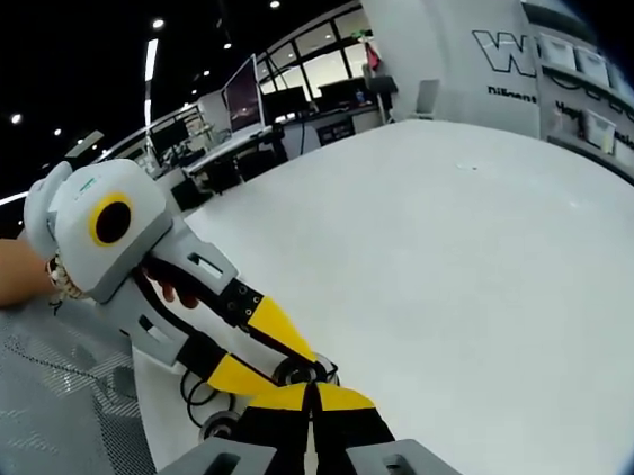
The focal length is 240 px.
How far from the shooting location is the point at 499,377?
0.10 meters

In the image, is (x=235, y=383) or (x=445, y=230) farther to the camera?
(x=445, y=230)

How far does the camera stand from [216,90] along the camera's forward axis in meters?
3.79

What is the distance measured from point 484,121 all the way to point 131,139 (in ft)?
17.67

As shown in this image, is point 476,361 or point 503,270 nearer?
point 476,361

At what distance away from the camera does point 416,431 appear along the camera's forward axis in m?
0.09

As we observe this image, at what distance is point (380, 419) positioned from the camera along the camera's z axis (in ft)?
0.20

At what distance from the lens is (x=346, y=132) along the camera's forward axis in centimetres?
198.4

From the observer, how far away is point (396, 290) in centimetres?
18.7

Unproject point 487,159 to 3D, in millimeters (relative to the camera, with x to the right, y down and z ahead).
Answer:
(352, -175, 388)

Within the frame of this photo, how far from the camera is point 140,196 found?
3.89 inches

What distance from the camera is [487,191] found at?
0.28 metres

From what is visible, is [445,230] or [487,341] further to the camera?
[445,230]

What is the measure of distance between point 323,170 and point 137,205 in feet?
1.40

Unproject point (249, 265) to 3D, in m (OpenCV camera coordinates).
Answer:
(-0.079, 0.031, 0.270)

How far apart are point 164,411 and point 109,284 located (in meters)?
0.13

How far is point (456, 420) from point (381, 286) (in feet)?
0.41
